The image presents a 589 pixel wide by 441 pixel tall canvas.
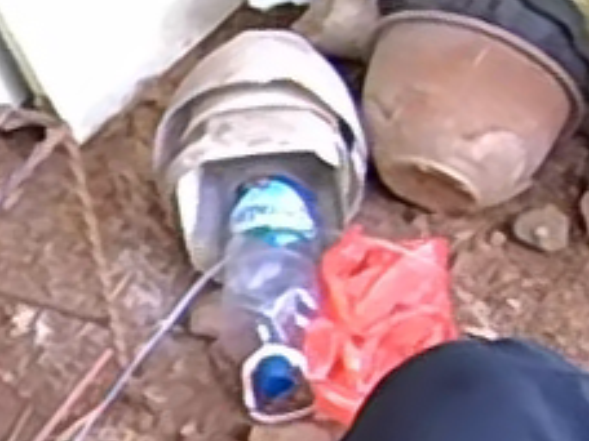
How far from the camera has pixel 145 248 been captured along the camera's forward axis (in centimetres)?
144.3

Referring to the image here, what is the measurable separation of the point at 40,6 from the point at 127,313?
406mm

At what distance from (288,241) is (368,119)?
0.15 meters

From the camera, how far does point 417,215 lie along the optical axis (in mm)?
1435

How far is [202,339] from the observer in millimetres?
1341

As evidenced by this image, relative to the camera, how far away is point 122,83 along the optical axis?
169.9 centimetres

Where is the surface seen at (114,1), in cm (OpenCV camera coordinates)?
(-20.0, -24.5, 164.5)

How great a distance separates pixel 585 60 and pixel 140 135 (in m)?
0.48

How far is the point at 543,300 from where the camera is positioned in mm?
1304

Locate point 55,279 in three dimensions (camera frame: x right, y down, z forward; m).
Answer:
(-0.229, 0.057, 1.427)

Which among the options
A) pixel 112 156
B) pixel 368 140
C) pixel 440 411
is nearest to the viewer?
pixel 440 411

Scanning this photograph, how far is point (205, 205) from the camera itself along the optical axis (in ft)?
4.45

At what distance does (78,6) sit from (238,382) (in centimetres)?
55.6

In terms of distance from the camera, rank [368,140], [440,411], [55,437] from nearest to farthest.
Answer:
[440,411]
[55,437]
[368,140]

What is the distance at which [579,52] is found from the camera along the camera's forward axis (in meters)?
1.40

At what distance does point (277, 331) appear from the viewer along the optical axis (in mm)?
1249

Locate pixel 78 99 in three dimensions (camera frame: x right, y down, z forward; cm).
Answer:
(-24.5, -13.9, 168.9)

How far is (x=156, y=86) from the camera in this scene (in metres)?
1.58

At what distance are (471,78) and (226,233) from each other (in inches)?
10.45

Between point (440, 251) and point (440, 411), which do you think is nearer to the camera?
point (440, 411)

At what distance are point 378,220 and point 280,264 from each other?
18.6 cm

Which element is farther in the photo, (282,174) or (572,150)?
(572,150)
